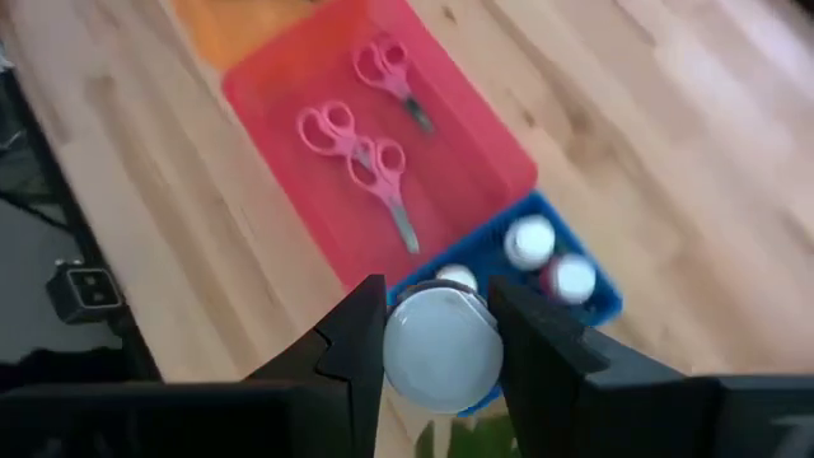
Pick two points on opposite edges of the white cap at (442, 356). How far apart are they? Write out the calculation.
True size ~ 2.8 cm
Edges: (442, 288), (442, 411)
Size in the image = 411 - 288 = 123 px
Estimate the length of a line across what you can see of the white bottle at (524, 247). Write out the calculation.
True size ~ 4.2 cm
Edges: (510, 262), (549, 222)
Size in the image = sqrt((549 - 510)**2 + (262 - 222)**2) = 56 px
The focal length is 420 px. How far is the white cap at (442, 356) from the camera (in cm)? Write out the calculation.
Distance from the camera = focal length * true size / size in the image = 420 * 2.8 / 123 = 9.6 cm
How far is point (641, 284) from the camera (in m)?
0.374
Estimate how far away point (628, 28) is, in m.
0.415
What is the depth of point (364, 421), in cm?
7.3
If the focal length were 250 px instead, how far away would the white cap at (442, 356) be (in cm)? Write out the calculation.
Distance from the camera = focal length * true size / size in the image = 250 * 2.8 / 123 = 5.7 cm
